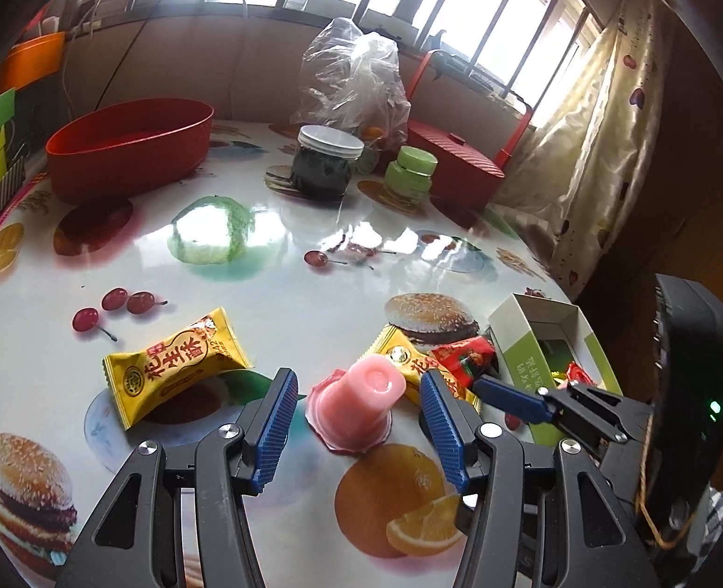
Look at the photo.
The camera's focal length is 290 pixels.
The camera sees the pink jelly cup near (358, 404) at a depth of 4.5 in.
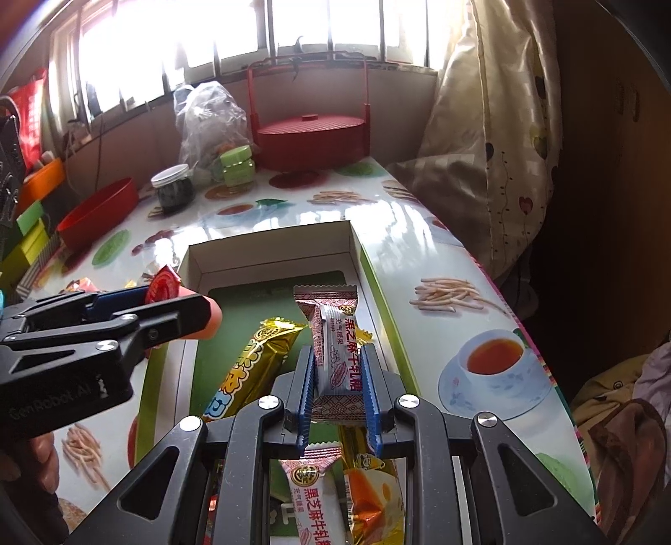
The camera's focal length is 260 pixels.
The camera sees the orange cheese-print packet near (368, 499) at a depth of 3.2 in.
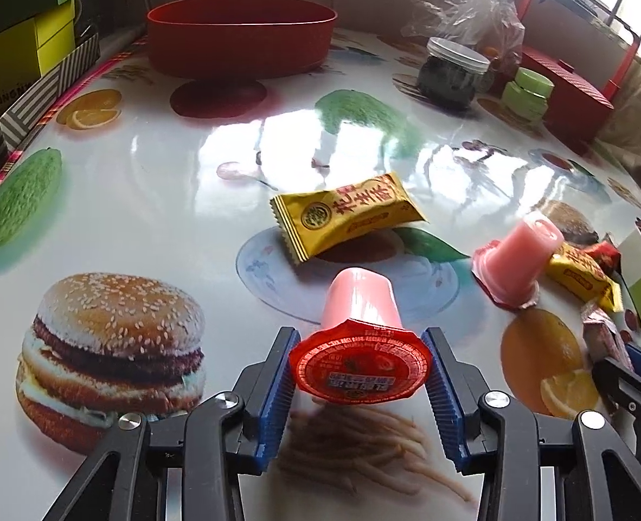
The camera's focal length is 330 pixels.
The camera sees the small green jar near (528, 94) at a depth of 12.1 in.
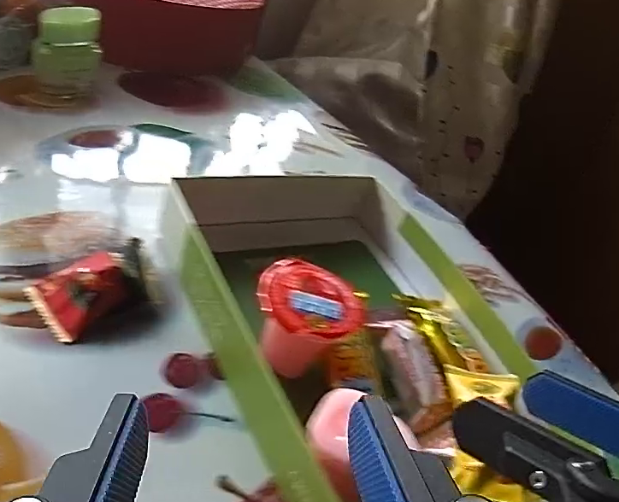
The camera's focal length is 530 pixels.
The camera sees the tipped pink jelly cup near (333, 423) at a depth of 6.9 in.
